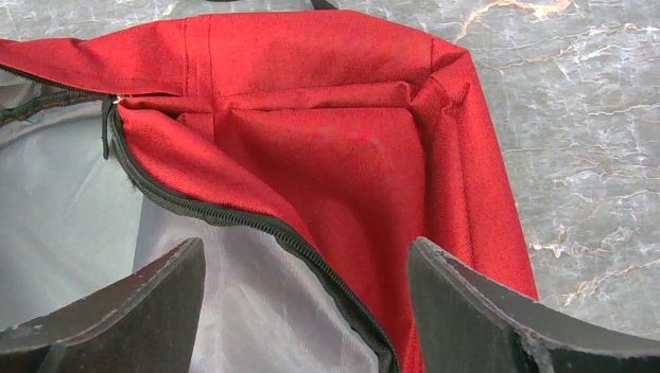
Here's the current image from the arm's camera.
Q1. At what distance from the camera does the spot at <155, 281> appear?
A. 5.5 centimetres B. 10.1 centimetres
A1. B

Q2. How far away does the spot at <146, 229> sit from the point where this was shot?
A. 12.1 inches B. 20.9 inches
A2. A

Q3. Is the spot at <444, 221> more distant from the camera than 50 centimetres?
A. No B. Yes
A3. A

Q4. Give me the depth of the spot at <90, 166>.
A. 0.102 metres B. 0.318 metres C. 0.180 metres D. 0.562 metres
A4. B

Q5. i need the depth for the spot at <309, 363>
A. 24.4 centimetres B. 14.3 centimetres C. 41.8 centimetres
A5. A

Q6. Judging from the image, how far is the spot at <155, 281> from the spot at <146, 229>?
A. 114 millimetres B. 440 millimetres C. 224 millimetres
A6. C

